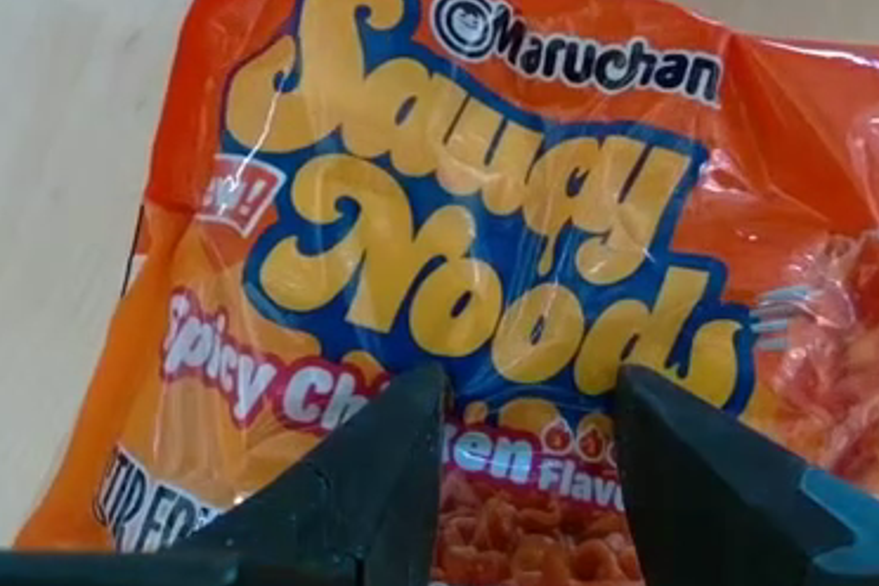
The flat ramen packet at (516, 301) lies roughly 1.6 centimeters from the fingertips.
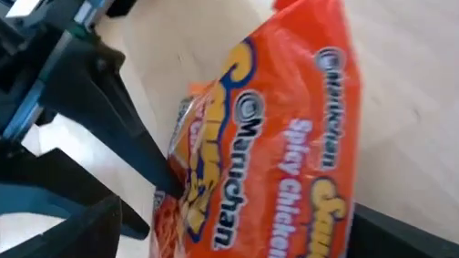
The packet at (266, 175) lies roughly 3.1 centimeters from the fingertips.
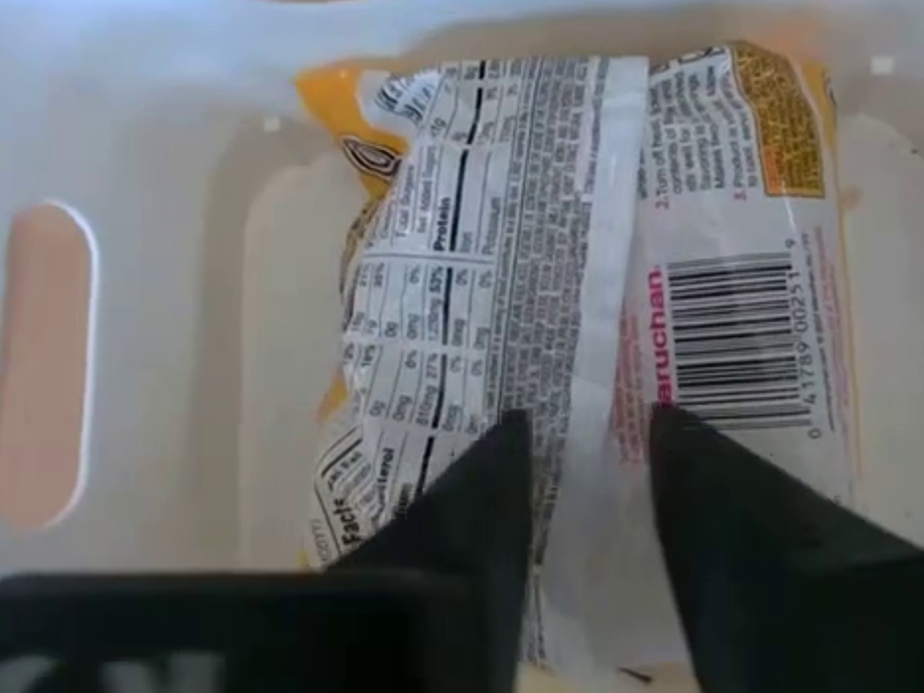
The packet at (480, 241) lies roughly 4.0 centimeters from the fingertips.
